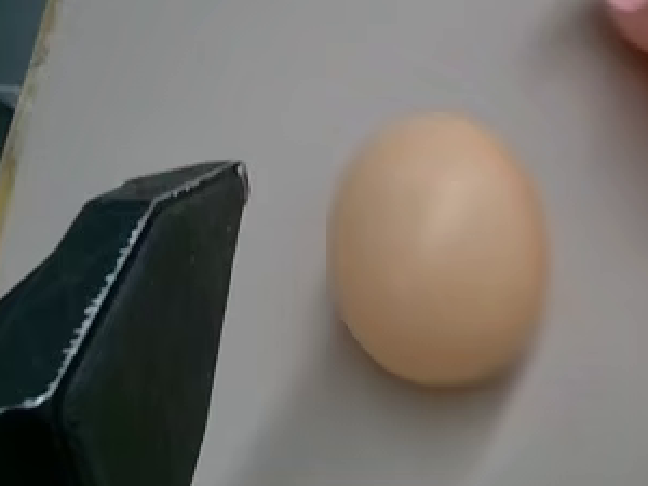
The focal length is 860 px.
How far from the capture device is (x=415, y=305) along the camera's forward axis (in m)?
0.139

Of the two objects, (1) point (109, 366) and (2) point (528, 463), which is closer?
(1) point (109, 366)

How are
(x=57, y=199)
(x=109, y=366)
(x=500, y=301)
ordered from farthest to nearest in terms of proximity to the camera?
(x=57, y=199), (x=500, y=301), (x=109, y=366)

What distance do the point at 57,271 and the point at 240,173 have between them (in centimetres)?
3.7

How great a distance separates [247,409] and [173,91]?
0.072 meters

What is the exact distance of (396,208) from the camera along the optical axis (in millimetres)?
142

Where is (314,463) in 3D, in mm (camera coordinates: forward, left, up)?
(151, 1, -37)

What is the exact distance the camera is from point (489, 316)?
13.9 centimetres

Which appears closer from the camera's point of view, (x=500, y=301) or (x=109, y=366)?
(x=109, y=366)

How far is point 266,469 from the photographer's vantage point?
0.492 ft

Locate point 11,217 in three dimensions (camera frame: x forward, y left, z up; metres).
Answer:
(0.172, 0.058, 0.006)

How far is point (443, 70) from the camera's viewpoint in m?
0.191

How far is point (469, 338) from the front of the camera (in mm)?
140

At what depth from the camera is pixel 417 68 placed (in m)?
0.192

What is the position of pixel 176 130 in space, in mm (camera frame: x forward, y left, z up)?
(183, 30, 24)

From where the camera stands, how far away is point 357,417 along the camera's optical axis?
155mm

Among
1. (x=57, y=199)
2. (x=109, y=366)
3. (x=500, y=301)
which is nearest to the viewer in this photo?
(x=109, y=366)

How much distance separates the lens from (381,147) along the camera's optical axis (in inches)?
5.95

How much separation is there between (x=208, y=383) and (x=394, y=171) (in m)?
0.064

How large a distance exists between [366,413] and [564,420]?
3.6 centimetres

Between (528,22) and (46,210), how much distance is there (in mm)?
115

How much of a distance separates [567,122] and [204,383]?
0.406 feet
